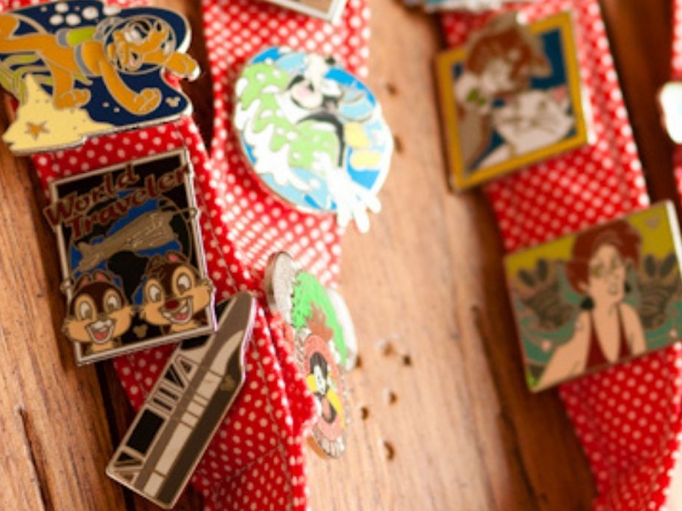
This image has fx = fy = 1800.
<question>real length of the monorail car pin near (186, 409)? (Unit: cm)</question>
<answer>~3.2cm</answer>
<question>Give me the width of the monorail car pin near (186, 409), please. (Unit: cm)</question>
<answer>~1.1cm</answer>
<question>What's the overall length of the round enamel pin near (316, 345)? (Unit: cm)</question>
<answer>~3.1cm</answer>
